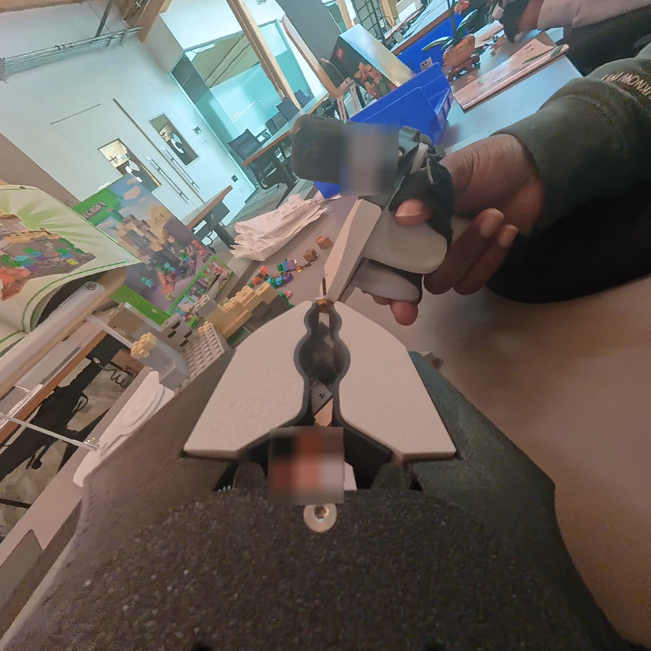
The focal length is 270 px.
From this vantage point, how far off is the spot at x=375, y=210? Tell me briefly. The estimated depth of the spot at x=375, y=210 from the camera is 14.3 centimeters.
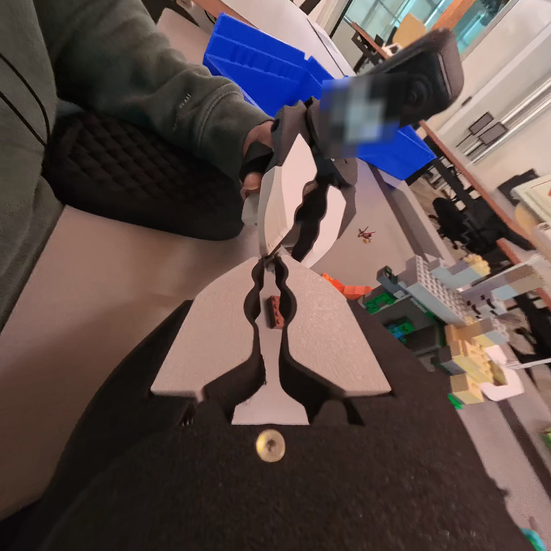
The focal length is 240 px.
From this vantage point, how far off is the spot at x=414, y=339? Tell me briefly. The estimated depth of the spot at x=414, y=339 from the camera is 26.8 centimeters.
